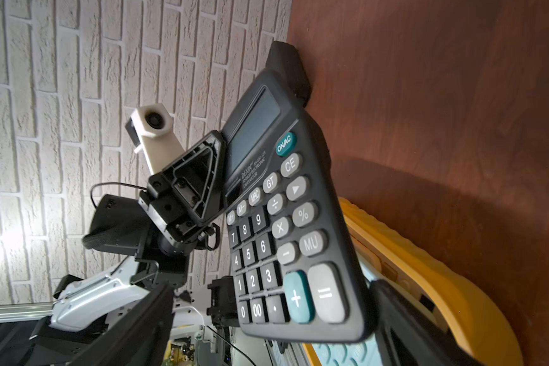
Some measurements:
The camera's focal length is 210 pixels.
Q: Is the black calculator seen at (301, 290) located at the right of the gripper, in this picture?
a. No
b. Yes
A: b
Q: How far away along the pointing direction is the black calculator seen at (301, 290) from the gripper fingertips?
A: 14 mm
